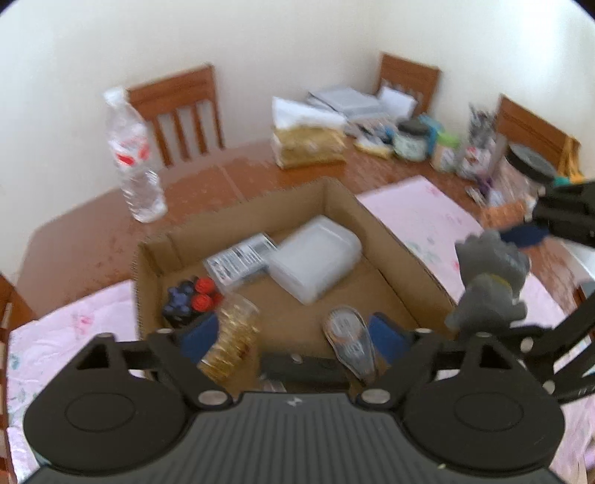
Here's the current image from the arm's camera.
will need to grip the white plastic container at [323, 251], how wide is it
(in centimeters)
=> approximately 9.2 cm
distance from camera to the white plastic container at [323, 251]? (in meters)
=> approximately 0.278 m
